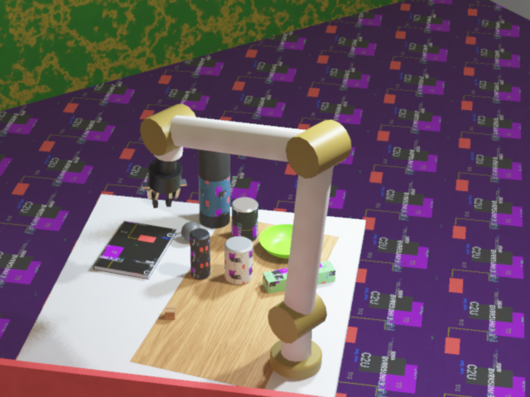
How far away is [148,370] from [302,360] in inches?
14.64

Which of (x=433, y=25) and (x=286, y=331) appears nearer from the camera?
(x=286, y=331)

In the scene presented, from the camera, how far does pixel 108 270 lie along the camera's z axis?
339.5cm

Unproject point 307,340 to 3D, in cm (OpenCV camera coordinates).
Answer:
(10.1, 33.7, 301.4)

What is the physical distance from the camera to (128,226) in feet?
11.68

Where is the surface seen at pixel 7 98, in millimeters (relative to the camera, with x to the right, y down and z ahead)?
(-1212, -469, 5959)

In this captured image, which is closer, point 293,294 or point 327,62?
point 293,294

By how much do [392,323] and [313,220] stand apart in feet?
6.29

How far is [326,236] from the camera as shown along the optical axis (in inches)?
139.85

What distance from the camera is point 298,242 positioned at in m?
2.84

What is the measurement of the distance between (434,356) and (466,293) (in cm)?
41.4

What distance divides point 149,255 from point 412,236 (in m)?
1.91

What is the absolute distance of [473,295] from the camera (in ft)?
15.70

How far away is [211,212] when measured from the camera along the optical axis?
355.1 centimetres

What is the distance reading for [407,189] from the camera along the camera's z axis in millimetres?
5421

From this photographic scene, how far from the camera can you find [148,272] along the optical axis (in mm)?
3374

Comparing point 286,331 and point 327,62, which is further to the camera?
point 327,62
